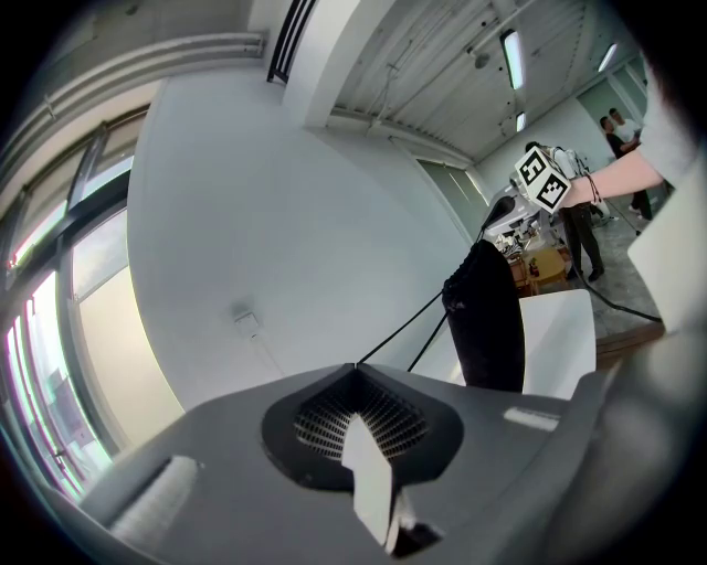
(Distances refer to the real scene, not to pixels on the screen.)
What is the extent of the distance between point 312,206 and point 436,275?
0.934 metres

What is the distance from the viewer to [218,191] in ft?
1.986

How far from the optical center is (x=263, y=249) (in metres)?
0.644

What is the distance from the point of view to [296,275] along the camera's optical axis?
2.226 ft

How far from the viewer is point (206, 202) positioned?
568 mm

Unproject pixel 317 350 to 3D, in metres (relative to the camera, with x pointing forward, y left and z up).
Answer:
(0.622, 0.142, -0.283)

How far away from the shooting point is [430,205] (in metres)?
1.428

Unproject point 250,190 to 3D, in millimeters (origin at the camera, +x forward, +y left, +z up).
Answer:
(683, 508, 441)

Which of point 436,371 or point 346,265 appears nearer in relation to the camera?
point 436,371

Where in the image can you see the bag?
[486, 319]

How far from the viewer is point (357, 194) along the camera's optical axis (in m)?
0.996

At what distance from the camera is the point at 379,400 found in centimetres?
7.5

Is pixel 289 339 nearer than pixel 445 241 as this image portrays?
Yes

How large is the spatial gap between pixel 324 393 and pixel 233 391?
64.6 centimetres

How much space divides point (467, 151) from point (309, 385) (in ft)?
18.424

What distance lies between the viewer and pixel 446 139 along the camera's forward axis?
2.429m

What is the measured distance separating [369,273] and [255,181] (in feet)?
2.510
